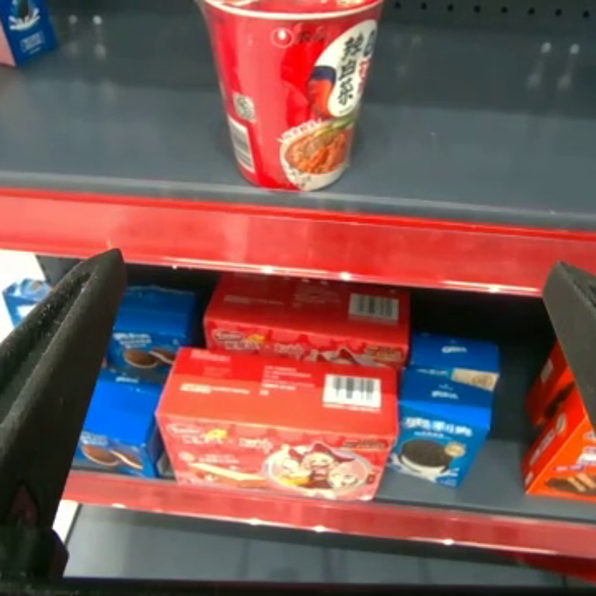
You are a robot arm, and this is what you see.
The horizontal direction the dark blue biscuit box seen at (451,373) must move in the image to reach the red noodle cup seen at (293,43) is left.
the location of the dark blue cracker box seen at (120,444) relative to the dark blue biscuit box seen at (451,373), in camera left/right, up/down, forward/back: 14.2 in to the left, 3.2 in down and 0.7 in forward
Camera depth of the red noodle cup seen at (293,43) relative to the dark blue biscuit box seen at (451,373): closer.
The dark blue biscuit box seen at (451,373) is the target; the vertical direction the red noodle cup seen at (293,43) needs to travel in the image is down.
